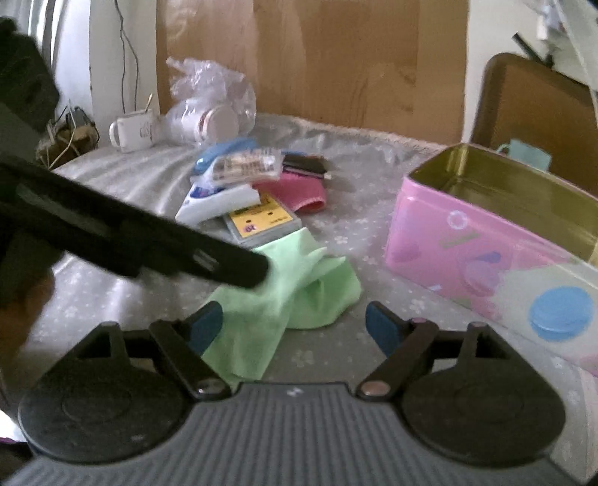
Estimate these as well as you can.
> Give the depth of point (183, 17) relative to the camera. Answer in m. Leave out the unit.
0.490
> Camera distance of point (336, 363) in m? Leave out the unit.
0.136
> Tell which is farther away: point (428, 243) or point (104, 368).
point (428, 243)
> Point (170, 300) is how far from point (120, 354) in m? Leave out the unit.
0.112
> distance camera point (170, 300)
Answer in m. Leave out the unit.
0.169
> Can you estimate how far point (104, 368) is from point (183, 17) in m? Leave out the unit.
0.764
